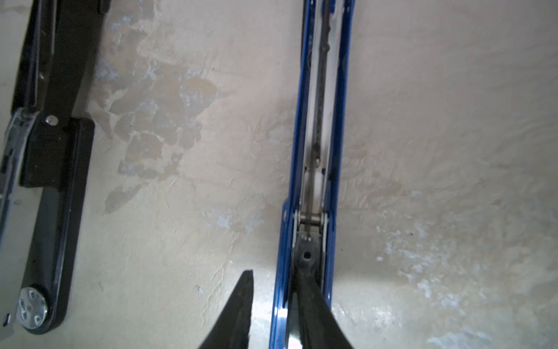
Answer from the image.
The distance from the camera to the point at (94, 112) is 147 mm.
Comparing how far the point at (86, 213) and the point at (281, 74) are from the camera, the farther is the point at (86, 213).
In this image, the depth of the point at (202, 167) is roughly 133 mm.
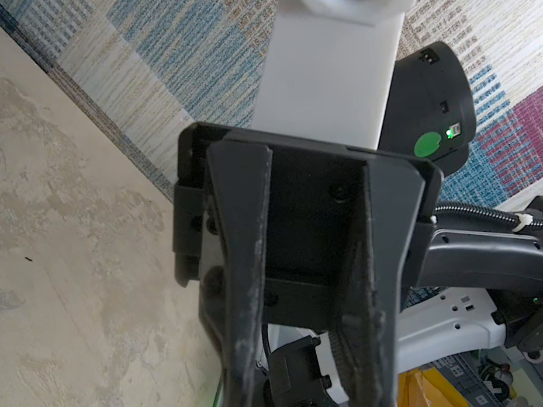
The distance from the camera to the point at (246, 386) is 76 mm.
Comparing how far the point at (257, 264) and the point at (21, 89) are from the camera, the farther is the point at (21, 89).
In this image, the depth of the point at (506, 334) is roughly 364 mm.
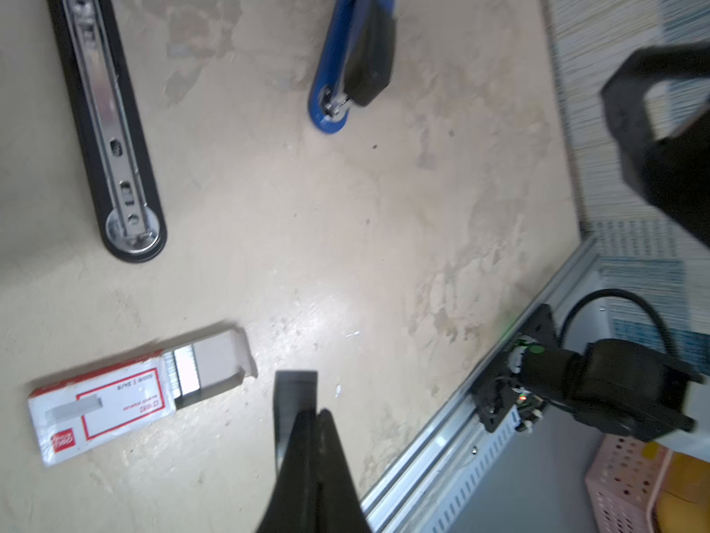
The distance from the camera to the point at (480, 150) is 393 mm.
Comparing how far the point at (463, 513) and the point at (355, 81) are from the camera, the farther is the point at (463, 513).
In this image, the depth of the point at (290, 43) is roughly 234 mm.
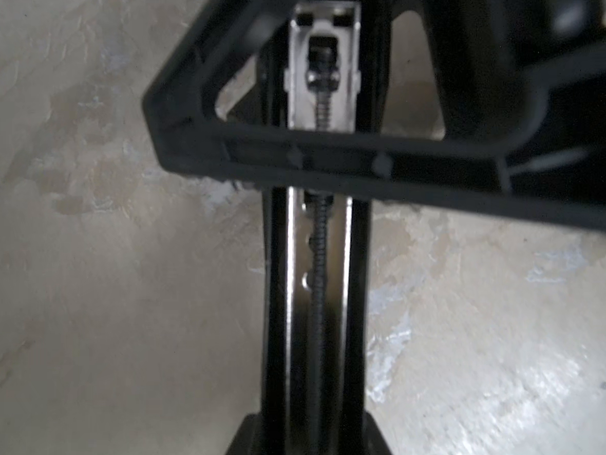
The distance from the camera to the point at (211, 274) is 135 mm.
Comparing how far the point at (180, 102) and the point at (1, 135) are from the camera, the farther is the point at (1, 135).
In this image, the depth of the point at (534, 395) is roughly 127 mm.
